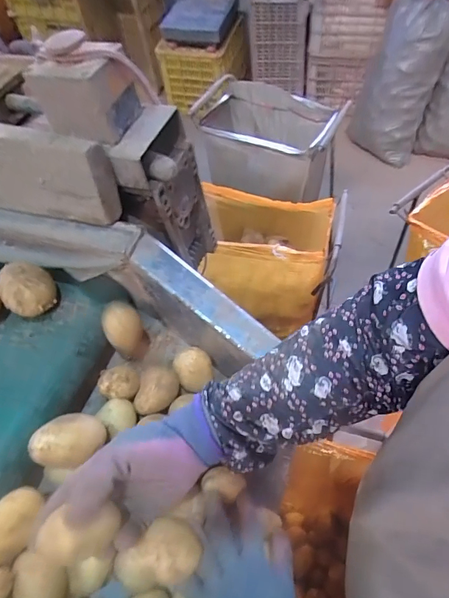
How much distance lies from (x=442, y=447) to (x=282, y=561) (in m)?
0.262

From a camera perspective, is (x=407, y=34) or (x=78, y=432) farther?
(x=407, y=34)

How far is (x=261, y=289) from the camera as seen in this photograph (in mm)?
1017

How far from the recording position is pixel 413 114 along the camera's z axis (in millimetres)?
1846

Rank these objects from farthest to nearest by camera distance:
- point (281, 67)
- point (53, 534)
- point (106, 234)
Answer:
point (281, 67) > point (106, 234) > point (53, 534)

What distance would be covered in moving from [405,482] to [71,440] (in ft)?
1.033

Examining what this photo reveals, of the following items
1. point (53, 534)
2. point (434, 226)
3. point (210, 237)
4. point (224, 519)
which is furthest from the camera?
point (434, 226)

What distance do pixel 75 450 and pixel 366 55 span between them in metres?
2.290

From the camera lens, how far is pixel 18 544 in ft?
1.154

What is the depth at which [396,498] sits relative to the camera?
0.241 m

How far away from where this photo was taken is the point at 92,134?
0.487 metres

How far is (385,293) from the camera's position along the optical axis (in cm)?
28.6

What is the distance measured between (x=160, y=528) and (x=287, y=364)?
0.194m

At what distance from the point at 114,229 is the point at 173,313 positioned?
0.378 ft

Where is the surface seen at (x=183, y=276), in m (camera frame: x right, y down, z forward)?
(-0.043, -0.019, 0.473)

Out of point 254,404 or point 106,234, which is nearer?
point 254,404

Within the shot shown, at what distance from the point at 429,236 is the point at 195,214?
18.47 inches

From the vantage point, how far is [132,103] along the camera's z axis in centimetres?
50.6

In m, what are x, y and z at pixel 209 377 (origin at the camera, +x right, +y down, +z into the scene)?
(-0.016, 0.107, 0.505)

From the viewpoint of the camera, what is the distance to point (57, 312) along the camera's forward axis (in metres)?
0.490

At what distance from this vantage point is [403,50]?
1682 mm

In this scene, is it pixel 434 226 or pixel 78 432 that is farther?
pixel 434 226

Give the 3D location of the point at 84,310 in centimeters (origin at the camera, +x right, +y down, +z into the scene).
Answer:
(-15.9, 2.1, 49.0)
